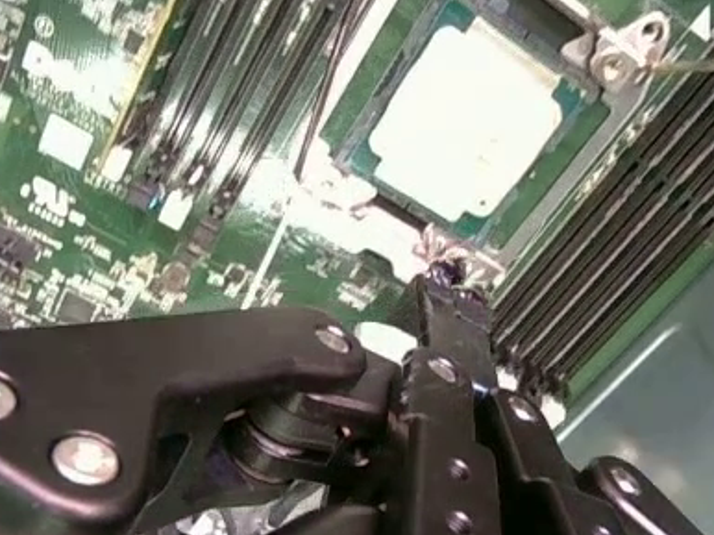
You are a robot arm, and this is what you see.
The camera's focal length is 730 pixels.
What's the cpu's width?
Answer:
4.2 cm
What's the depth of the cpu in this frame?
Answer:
19.7 cm
